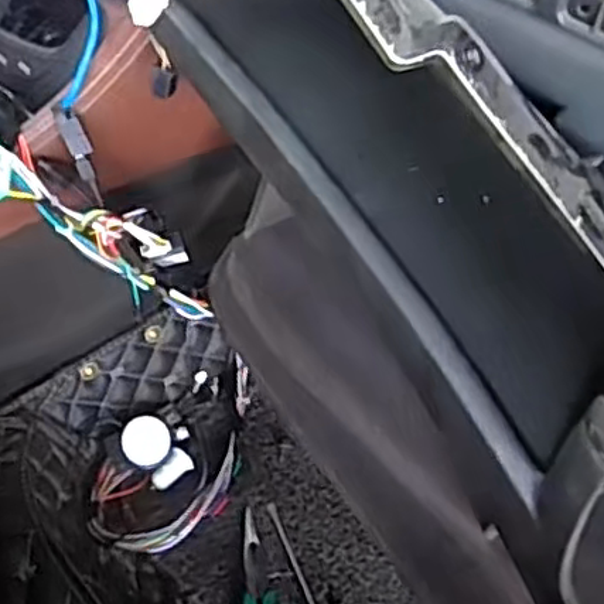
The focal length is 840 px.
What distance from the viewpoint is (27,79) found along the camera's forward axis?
1.894ft

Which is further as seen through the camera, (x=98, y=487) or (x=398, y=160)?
(x=98, y=487)

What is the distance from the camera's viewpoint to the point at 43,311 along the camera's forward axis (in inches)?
32.61

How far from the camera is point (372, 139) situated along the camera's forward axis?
41.4 centimetres

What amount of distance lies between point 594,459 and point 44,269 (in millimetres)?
638

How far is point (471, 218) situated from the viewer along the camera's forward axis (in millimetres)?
396

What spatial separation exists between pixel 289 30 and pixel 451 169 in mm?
117

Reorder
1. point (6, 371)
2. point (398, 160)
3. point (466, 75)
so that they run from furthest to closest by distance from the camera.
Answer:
point (6, 371)
point (398, 160)
point (466, 75)

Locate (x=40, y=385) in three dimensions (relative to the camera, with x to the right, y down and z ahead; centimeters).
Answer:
(-25.2, 8.0, 80.6)

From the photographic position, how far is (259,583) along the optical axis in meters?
0.82

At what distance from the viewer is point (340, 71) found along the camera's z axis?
1.416 feet

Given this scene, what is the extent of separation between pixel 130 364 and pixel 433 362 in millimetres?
549

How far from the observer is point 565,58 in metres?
0.43

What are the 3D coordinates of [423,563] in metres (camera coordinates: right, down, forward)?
(0.085, 0.183, 0.599)

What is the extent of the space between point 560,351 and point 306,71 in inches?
7.32

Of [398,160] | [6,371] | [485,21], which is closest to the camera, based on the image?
[398,160]

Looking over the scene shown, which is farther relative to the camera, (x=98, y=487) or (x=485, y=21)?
(x=98, y=487)

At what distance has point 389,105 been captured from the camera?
0.42 metres

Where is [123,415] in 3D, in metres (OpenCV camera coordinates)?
(-0.185, 0.116, 0.870)

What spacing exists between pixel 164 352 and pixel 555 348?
559 mm

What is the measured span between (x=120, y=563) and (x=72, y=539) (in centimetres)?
7.1

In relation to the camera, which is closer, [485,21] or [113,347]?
[485,21]

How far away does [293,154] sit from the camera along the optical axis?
1.315 ft
